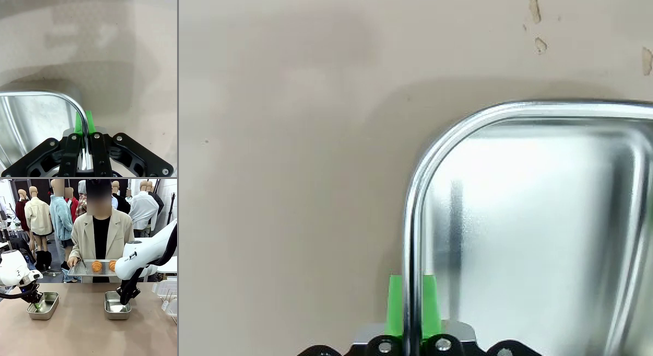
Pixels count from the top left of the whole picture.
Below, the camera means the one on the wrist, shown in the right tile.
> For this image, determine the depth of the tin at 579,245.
0.162 m.
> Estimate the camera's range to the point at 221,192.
0.143 m.
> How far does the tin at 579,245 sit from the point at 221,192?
0.151 m.
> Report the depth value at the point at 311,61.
0.135 m.
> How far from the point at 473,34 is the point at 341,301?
0.120 m.
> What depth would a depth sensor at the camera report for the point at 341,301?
0.161 m.
